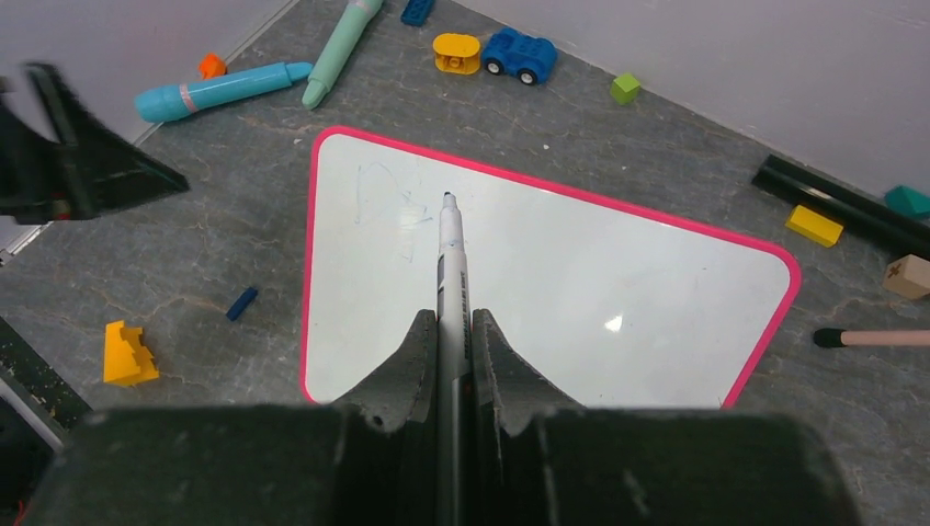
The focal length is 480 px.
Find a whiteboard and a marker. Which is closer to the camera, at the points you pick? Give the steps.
Whiteboard: pixel (637, 298), depth ≈ 32.8 cm
Marker: pixel (172, 101), depth ≈ 61.9 cm
Compare the depths: 32.8 < 61.9
Answer: whiteboard
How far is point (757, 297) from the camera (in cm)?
30.3
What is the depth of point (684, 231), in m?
0.302
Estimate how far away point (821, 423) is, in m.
0.454
